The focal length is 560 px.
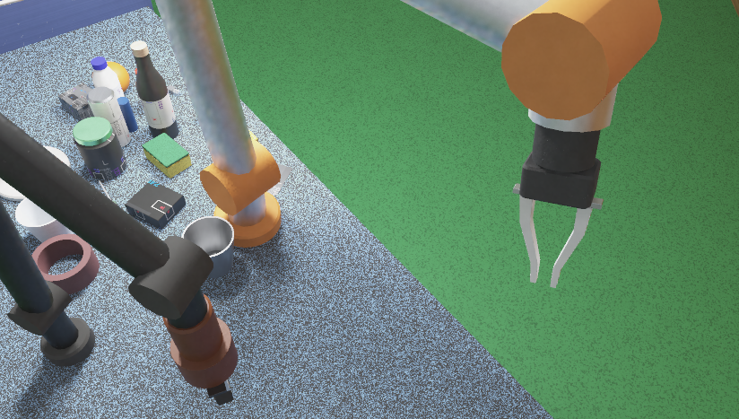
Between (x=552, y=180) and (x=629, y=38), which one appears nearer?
(x=629, y=38)

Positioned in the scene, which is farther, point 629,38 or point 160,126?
point 160,126

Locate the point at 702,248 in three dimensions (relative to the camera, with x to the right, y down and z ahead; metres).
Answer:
(1.330, 0.158, 2.243)

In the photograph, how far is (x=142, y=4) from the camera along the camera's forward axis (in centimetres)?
157.4

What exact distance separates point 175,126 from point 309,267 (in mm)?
470

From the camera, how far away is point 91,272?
3.328ft

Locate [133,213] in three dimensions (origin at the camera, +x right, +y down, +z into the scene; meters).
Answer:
(-0.468, 0.007, 1.115)

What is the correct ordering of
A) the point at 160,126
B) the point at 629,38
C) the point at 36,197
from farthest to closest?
the point at 160,126, the point at 36,197, the point at 629,38

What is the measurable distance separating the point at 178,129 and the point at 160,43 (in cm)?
35.3

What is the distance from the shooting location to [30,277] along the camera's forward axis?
750 millimetres

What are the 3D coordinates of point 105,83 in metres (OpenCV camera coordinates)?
(-0.568, -0.270, 1.212)

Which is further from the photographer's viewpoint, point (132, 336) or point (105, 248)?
point (132, 336)

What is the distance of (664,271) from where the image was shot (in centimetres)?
216.4

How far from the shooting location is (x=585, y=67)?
17.85 inches

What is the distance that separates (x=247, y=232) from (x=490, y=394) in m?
0.525

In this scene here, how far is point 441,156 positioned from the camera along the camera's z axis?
2489 millimetres

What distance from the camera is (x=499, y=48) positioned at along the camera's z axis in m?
0.521

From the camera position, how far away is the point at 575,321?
2006mm

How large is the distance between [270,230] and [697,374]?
1624 mm

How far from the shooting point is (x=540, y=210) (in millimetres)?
2324

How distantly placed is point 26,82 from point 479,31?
4.131 ft

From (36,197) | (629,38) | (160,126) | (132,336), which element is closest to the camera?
(629,38)

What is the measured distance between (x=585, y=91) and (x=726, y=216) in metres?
2.312
